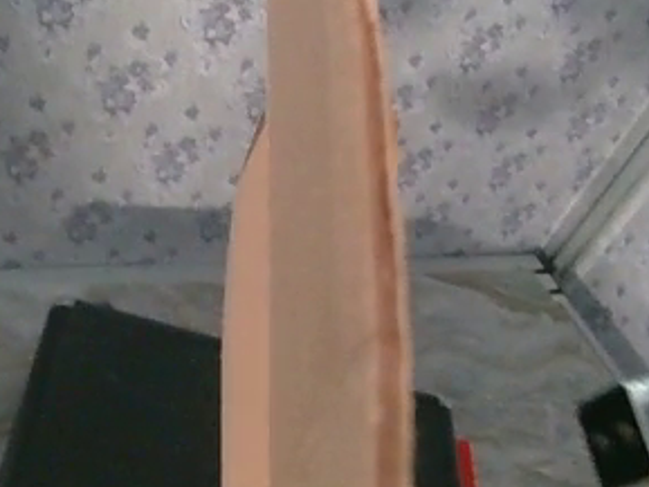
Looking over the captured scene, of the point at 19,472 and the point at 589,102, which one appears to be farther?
the point at 589,102

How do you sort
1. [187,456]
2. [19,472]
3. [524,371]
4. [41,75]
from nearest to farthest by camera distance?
[19,472]
[187,456]
[41,75]
[524,371]

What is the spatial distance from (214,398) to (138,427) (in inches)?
2.36

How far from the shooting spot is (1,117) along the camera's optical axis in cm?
59.1

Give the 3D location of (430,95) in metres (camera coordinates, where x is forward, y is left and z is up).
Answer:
(0.750, -0.088, 0.124)

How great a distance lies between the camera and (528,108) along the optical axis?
0.82 meters

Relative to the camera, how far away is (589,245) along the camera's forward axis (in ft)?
3.23

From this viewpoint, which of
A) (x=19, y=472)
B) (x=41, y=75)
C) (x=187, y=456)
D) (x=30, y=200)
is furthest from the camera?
(x=30, y=200)

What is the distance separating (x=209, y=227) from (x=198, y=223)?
13 millimetres

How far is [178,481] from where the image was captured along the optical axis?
519 mm

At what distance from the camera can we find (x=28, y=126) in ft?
1.99

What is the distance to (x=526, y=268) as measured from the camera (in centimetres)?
96.1

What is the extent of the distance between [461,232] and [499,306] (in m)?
0.09

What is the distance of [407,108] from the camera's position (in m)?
0.75

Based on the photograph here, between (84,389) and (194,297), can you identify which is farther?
(194,297)

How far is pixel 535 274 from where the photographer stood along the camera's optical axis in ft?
3.11

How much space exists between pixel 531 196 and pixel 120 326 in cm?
49.6

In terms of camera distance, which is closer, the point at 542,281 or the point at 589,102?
the point at 589,102

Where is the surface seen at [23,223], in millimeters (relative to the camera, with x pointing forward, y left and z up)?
(666, 232, 16)

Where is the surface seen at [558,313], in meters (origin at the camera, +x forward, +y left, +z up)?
(0.909, -0.235, -0.071)

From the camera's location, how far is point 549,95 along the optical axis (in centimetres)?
81.5

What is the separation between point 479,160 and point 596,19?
0.528 ft

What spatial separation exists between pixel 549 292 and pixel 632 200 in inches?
5.04
